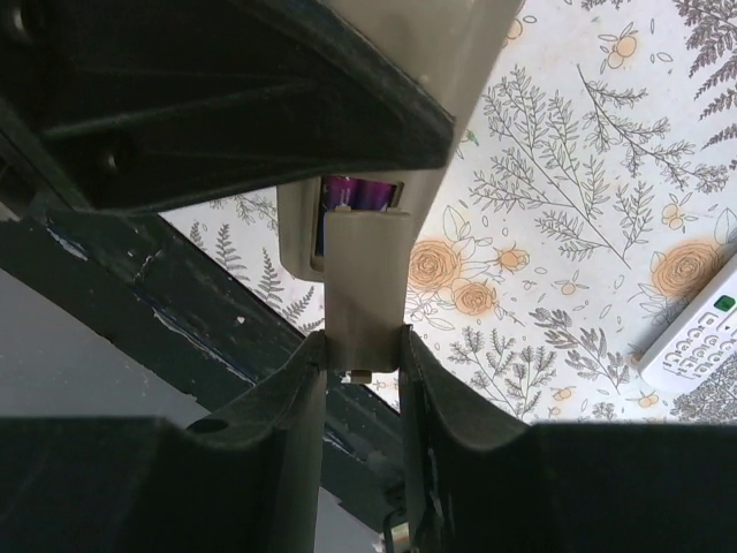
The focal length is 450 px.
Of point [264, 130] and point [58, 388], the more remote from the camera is point [58, 388].
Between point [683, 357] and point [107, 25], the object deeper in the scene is point [683, 357].
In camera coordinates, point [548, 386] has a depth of 0.357 m.
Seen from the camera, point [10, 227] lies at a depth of 0.308 m.
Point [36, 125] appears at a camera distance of 0.075 m.
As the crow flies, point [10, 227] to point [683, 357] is 0.473 m.
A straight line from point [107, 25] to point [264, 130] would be 0.031 m long.
